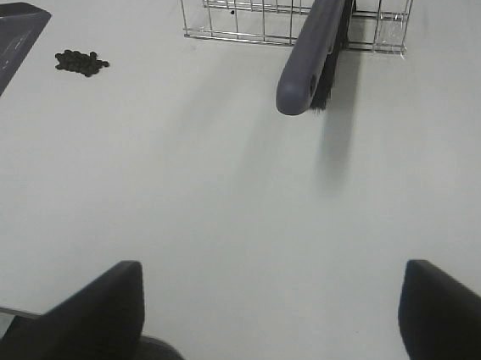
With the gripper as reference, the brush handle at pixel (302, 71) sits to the right.
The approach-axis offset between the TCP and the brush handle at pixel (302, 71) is 23.4 cm.
